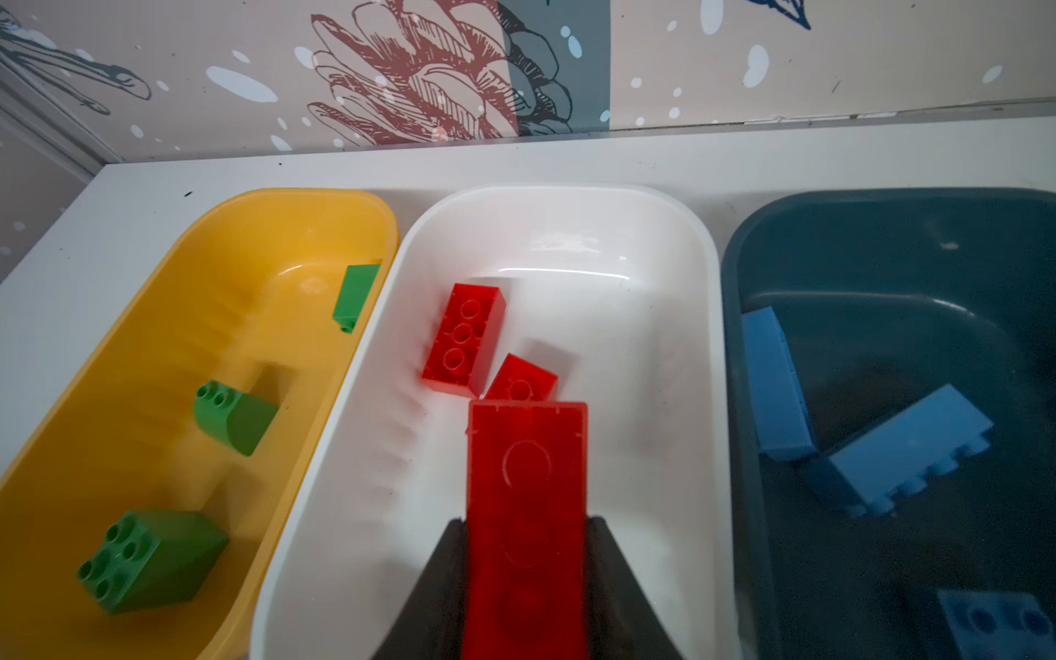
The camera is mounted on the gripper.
Query: How far apart are the rectangular red brick located at (465, 337) and the white rounded plastic tub located at (571, 194) in real space, point to point in mm? Return JSON.
Result: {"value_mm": 100}
Query: In the real world, how wide is the square four-stud green brick located at (154, 560) in mm? Return JSON.
Result: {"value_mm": 53}
Query: How much distance separates the camera from the round-topped green brick located at (234, 417) in mm? Return JSON.
Result: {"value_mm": 220}
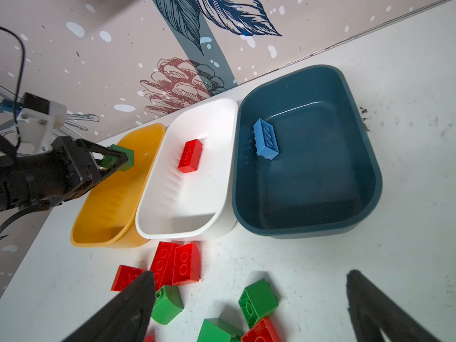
Query: How far apart are the dark teal tub located at (364, 166) and the single red brick located at (190, 155) in real space, point to point in mm? Return JSON.
Result: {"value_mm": 303}
Query: In the real world, how wide is the dark teal tub in mm? Return JSON.
Result: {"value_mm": 166}
Query: How much distance separates the camera from the dark teal tub in mm? Return JSON.
Result: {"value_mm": 221}
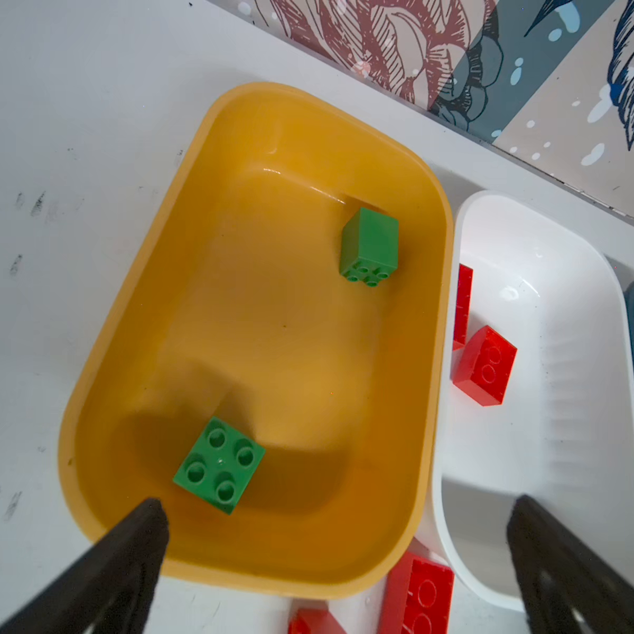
Query: How far apart are the yellow container located at (215, 220) and the white container located at (544, 439) in real space, point to point in mm? Return JSON.
Result: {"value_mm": 304}
Query: In the real world, how wide is the yellow container located at (215, 220) in mm? Return JSON.
Result: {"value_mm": 165}
Query: How much distance separates the camera from the yellow container located at (215, 220) in mm? Return JSON.
Result: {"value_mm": 244}
